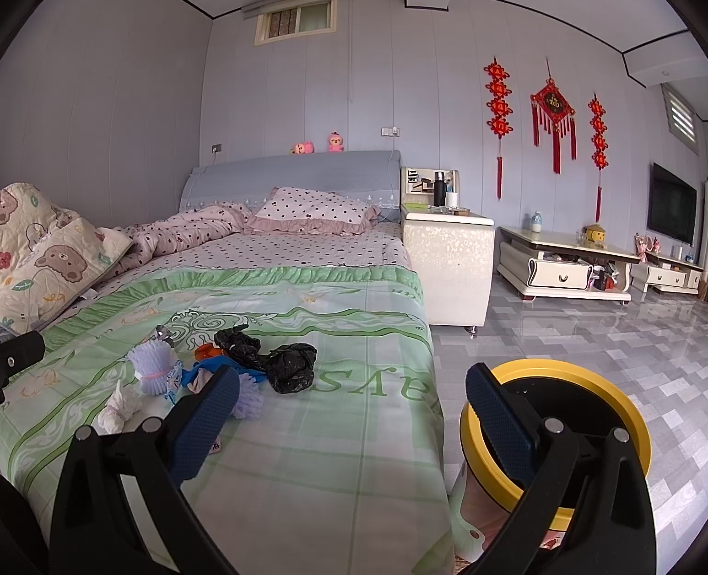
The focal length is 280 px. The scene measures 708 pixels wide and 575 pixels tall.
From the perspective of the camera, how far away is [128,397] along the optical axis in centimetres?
26.4

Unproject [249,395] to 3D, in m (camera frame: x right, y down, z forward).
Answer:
(-0.123, 0.127, 0.298)

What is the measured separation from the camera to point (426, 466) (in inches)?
9.45

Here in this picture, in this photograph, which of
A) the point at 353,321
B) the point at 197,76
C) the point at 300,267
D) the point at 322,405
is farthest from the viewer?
the point at 197,76

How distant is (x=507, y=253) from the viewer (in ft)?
7.073

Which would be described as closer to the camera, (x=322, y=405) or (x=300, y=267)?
(x=322, y=405)

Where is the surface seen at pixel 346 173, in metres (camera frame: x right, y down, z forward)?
(-0.060, -0.888, 2.061)

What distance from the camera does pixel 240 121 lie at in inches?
89.54

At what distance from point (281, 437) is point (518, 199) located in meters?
2.663

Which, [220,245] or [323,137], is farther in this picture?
[323,137]

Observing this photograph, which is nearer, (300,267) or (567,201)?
(300,267)

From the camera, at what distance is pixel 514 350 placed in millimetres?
1231

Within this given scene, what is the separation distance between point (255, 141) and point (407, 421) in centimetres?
276.1

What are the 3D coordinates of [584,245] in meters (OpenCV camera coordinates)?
(1.885, -0.335, 1.707)

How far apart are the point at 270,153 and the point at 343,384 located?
2557 millimetres

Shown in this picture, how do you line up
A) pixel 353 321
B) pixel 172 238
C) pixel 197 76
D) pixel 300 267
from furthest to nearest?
1. pixel 197 76
2. pixel 172 238
3. pixel 300 267
4. pixel 353 321

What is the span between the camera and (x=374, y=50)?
188.9 cm

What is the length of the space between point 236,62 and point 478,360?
333.3cm

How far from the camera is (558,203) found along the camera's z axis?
6.896 ft

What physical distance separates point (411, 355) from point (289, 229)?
4.886ft

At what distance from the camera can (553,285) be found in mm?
1713

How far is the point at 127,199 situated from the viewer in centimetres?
159.8

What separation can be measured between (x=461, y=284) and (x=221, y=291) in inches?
42.64
